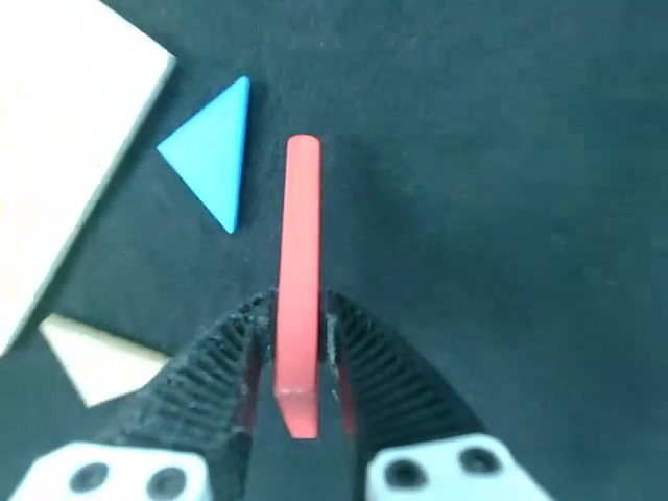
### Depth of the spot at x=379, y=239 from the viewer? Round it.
The depth is 7in.

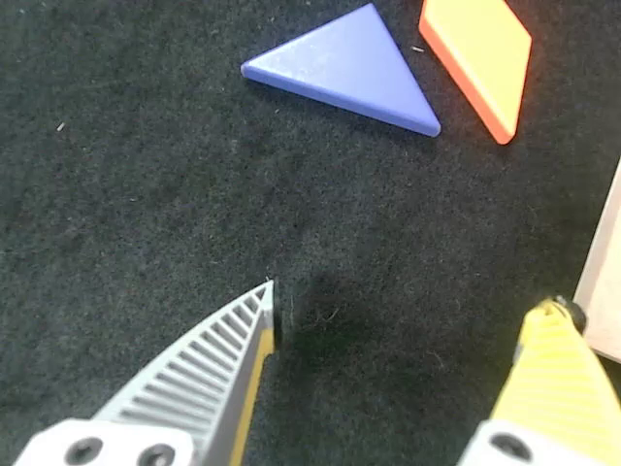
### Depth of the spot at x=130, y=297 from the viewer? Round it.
The depth is 6in.

